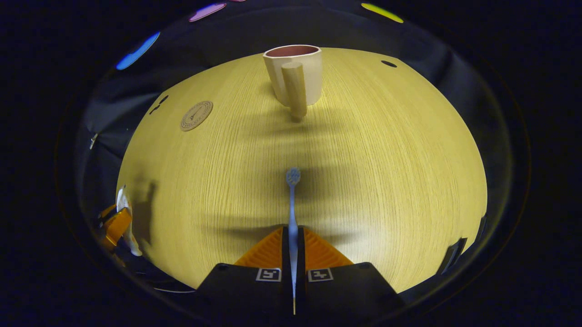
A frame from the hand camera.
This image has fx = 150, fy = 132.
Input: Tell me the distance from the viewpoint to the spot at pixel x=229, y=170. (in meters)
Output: I'd estimate 0.181 meters.
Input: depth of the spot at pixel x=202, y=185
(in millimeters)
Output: Looks like 178 millimeters.
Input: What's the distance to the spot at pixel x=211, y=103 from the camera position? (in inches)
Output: Maybe 9.9 inches.
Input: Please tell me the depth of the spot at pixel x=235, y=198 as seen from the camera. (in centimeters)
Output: About 16.5 centimeters.
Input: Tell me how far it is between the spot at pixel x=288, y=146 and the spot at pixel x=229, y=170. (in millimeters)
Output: I'd say 86 millimeters.
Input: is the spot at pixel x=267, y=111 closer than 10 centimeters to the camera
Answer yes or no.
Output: no
